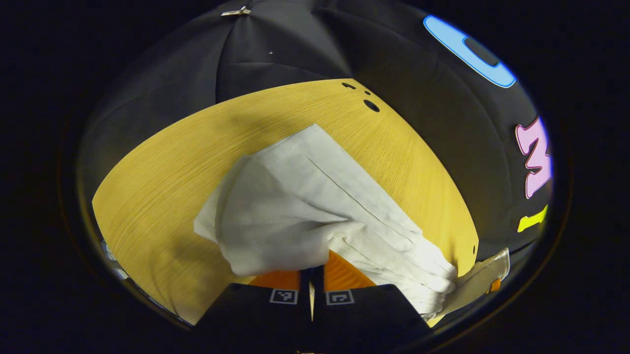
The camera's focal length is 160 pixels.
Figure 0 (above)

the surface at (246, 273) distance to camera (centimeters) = 10.2
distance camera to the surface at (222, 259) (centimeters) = 10.8
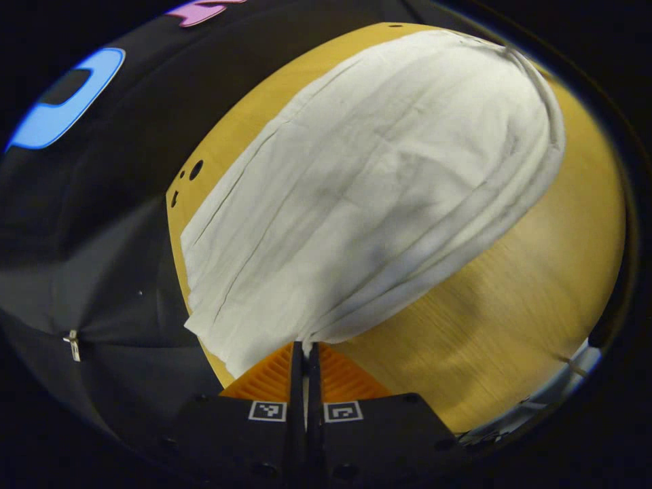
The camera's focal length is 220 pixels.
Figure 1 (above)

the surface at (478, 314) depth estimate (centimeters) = 10.3
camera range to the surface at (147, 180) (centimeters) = 40.0
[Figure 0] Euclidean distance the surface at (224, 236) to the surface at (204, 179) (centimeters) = 6.5
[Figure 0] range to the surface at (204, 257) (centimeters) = 10.1
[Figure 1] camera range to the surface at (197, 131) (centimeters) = 41.0
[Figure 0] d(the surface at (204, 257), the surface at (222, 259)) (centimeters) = 1.9
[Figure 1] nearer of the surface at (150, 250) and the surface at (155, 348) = surface at (155, 348)
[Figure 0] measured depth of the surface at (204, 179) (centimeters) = 12.7
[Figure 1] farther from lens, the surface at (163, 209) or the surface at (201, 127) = surface at (163, 209)
